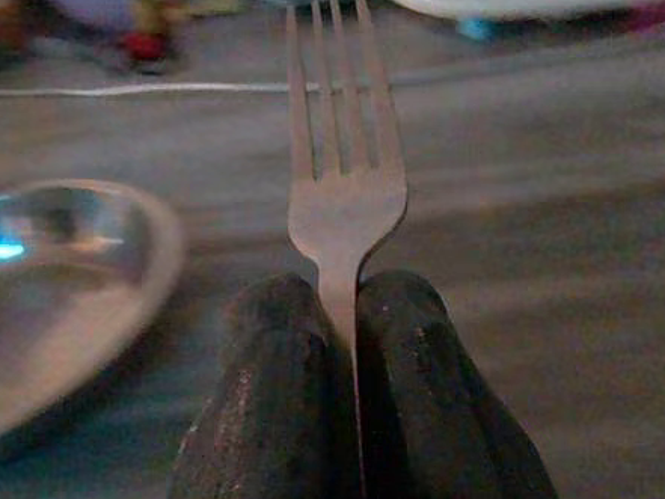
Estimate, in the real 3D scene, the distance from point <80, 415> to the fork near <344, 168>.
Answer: 11.2 cm
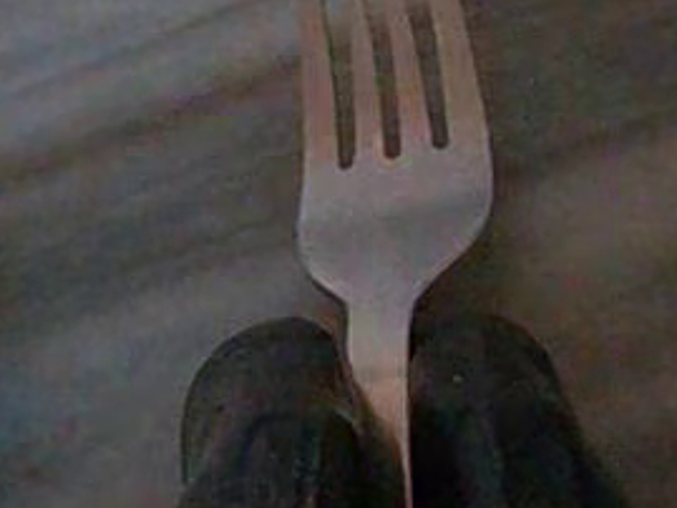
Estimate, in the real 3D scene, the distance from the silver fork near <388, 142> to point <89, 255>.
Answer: 4.3 cm
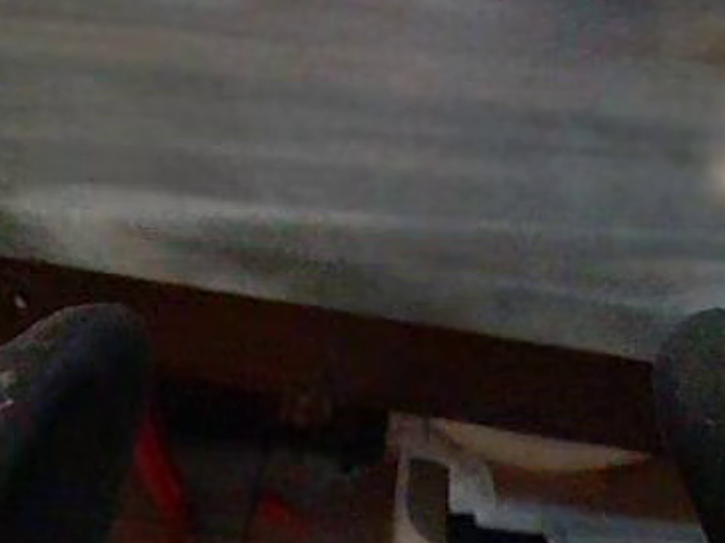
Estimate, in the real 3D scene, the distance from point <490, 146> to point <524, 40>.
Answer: 5.9 cm
